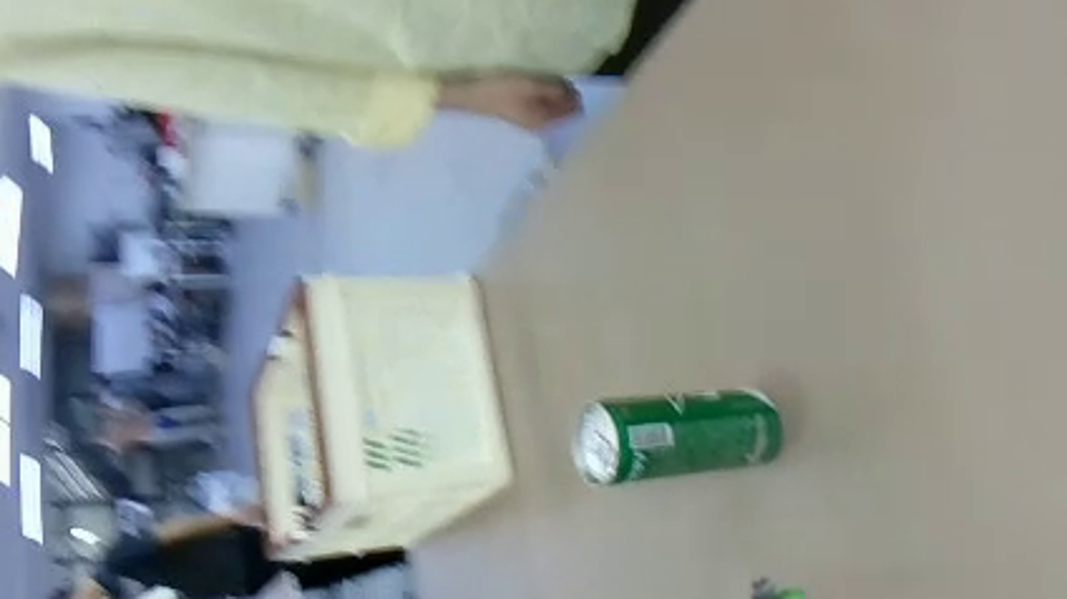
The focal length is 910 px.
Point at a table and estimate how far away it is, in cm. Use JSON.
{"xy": [977, 212], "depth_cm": 43.3}
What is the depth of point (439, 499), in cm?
97.9
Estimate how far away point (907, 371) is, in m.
0.49
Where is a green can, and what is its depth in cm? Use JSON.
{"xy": [680, 436], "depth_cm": 53.8}
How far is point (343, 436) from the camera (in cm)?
89.2
